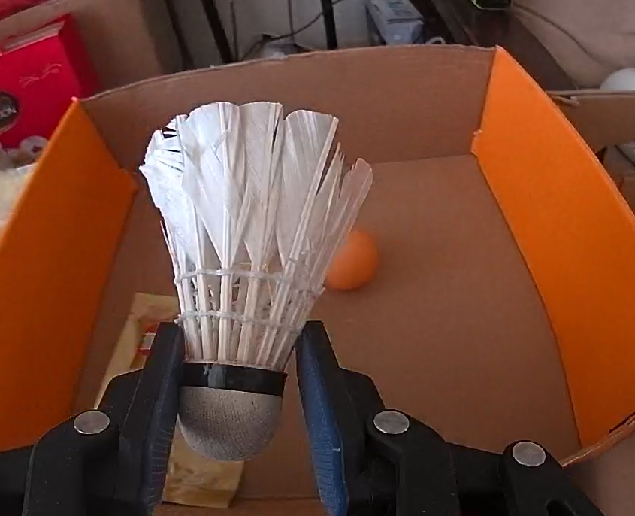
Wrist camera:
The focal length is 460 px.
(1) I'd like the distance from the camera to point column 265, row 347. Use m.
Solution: ~0.110 m.
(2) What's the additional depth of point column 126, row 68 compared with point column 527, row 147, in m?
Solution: ~0.379 m.
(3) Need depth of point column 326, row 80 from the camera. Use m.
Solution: ~0.293 m.
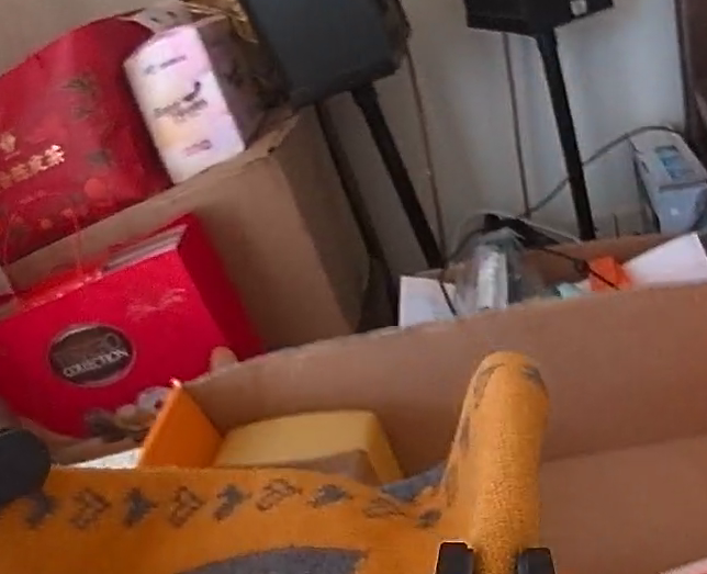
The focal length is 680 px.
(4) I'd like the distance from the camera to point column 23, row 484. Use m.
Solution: ~0.175 m.
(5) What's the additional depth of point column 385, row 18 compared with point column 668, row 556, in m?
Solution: ~0.464 m.
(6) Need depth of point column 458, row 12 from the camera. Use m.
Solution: ~0.931 m.
